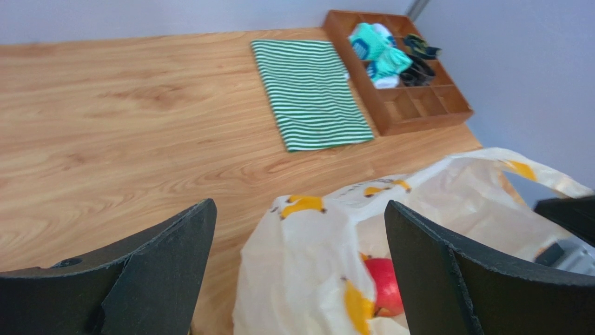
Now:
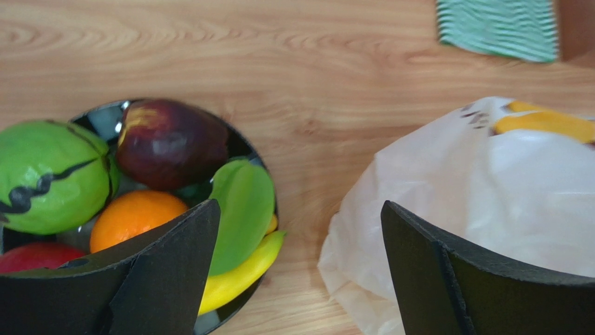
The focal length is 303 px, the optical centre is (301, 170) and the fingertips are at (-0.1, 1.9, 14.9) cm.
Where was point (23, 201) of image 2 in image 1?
out of view
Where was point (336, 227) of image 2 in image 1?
[235, 317]
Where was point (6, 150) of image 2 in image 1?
out of view
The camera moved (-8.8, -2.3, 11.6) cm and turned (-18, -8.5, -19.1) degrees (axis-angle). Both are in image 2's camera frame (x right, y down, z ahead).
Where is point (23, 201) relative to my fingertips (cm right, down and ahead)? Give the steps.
In image 1: out of view, so can't triangulate
Estimated depth ~ 18.7 cm
Right of the camera ~ -17.4 cm
Down from the camera ~ 1.9 cm
From the fingertips = (right, down, depth) - fingertips = (-17.4, 1.9, 18.7) - (-0.1, 1.9, 14.9) = (-17.3, 0.0, 3.8) cm
Between the fingers? no
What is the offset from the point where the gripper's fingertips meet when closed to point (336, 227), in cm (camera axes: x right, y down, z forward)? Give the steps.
In image 1: (235, 317)
Lens distortion: small
Without the rotation = (235, 317) rotated by (18, 8.5, 19.1) degrees = (259, 192)
Parallax in x = 259 - 336 = -77 px
Pixels from centre = 259 - 301 = -42 px
Depth = (focal length * move right - pixels from centre * move ahead) / parallax = (303 * (-8.8) - (-42) * 11.6) / (-77) = (-2666.4 - (-487.2)) / (-77) = -2179.2 / (-77) = 28.3 cm
Right of the camera = (x - centre x) * depth / focal length = (336 - 301) * 28.3 / 303 = 3.3 cm
Down from the camera = (y - centre y) * depth / focal length = (227 - 170) * 28.3 / 303 = 5.3 cm
From the fingertips = (right, down, depth) - fingertips = (3.3, 5.3, 28.3) - (-0.1, 1.9, 14.9) = (3.4, 3.4, 13.4) cm
Between the fingers? no
